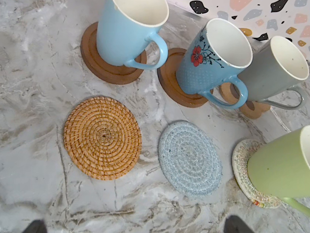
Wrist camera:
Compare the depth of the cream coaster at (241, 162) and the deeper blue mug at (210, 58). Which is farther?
The farther one is the cream coaster.
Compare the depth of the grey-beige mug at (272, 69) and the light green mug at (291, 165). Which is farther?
The farther one is the grey-beige mug.
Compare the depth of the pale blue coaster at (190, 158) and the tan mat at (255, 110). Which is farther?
The farther one is the tan mat.
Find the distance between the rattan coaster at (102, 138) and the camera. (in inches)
It's roughly 13.0 in from the lens.
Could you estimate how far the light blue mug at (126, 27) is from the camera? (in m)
The light blue mug at (126, 27) sits about 0.306 m away.
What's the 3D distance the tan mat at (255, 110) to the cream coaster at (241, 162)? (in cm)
The distance is about 11.9 cm.
